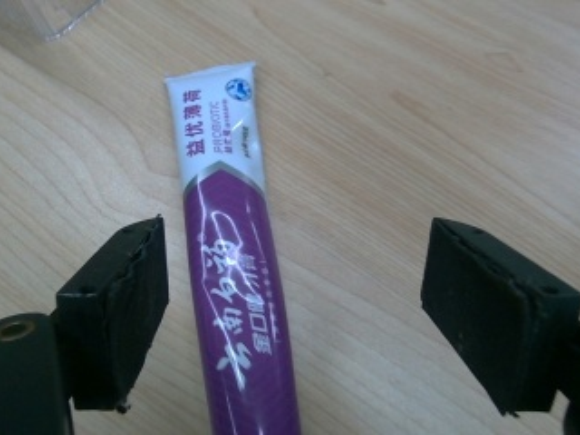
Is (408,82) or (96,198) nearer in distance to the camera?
(96,198)

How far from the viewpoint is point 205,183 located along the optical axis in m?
0.158

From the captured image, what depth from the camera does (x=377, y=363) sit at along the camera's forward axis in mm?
160

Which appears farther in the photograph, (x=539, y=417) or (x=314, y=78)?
(x=314, y=78)

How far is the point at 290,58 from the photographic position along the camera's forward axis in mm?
210

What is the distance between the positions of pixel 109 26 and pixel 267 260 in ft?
0.522

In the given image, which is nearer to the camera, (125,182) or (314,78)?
(125,182)

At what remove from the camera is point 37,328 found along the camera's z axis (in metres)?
0.062

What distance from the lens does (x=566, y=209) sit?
19.6cm

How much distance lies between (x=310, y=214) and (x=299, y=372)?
67 millimetres

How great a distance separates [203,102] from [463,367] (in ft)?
0.514

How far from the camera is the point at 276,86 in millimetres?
203

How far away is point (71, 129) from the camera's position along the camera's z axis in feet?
0.596

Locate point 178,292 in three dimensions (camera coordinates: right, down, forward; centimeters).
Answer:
(-4.6, 3.1, 16.1)

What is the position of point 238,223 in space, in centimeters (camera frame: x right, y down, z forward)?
(-2.1, 0.2, 15.5)

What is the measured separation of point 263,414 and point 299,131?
0.414 feet

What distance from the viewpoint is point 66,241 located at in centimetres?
16.2
